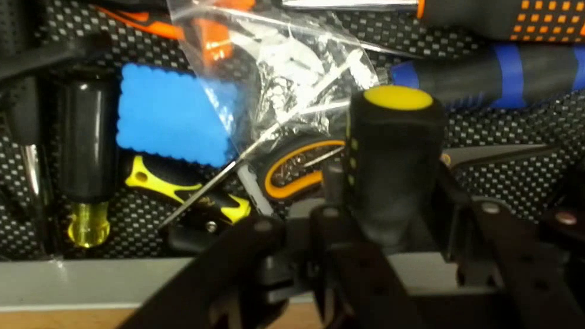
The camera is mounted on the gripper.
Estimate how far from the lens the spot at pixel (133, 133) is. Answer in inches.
The camera is 9.3 in from the spot at pixel (133, 133).
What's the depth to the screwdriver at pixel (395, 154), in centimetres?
The depth is 13.9 cm.
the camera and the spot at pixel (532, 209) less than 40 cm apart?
Yes
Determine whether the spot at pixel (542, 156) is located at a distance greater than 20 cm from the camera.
Yes
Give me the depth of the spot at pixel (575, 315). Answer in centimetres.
Looks like 7.6 cm.
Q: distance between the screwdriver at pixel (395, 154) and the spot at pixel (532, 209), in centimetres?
It's about 19.2 cm.
